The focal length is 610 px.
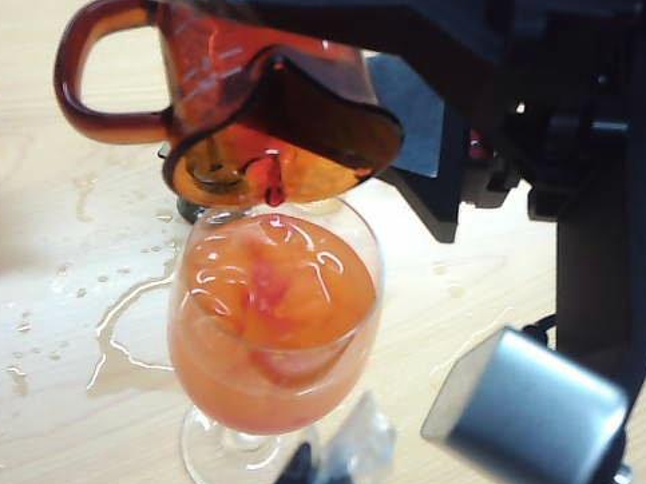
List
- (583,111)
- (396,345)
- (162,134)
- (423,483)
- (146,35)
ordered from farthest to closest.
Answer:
(146,35) → (396,345) → (423,483) → (162,134) → (583,111)

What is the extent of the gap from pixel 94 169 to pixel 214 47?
34.2 centimetres

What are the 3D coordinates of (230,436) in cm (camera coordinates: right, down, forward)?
(-5.3, 11.2, 36.1)

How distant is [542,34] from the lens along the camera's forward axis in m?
0.095

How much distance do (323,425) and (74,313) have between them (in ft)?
0.545

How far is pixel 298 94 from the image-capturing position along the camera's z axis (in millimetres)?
130

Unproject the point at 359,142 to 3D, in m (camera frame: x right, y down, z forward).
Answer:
(0.009, -0.025, 0.148)

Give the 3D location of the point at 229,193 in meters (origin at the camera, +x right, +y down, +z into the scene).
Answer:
(-0.025, -0.013, 0.162)

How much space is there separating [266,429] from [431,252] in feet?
0.866

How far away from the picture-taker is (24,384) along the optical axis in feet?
1.187

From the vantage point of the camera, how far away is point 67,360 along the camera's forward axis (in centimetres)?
37.2

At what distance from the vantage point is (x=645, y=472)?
1.264 feet

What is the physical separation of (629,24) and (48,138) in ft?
1.440

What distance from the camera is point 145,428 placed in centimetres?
35.8

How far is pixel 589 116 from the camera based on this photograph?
0.397ft

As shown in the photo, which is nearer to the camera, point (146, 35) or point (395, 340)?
point (395, 340)

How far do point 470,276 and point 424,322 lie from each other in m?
0.057

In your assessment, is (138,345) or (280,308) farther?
(138,345)

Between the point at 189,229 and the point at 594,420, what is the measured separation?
36.8 centimetres

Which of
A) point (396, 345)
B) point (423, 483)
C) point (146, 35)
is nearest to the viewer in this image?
point (423, 483)

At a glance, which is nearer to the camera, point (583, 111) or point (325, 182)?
point (583, 111)

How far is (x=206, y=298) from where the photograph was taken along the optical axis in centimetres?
21.2

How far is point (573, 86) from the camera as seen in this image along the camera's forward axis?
10.9 centimetres
